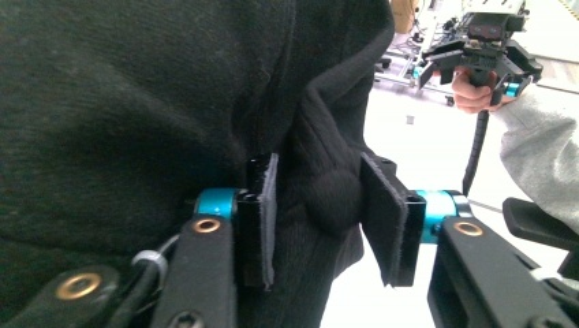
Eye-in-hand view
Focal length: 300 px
Input: depth check: the surface at (497, 122) vs the surface at (378, 84), which is farther
Output: the surface at (378, 84)
Input: depth check: the surface at (540, 152) vs the surface at (503, 52), which is farther
Output: the surface at (540, 152)
Input: depth check: the surface at (407, 92) vs the surface at (535, 38), which is farther
Output: the surface at (535, 38)
Input: Tell me the distance from the viewpoint to the surface at (520, 107).
Output: 45.4 cm
Input: Measure how far the surface at (535, 38) and the surface at (497, 122) are from each other.
Output: 392.8 cm
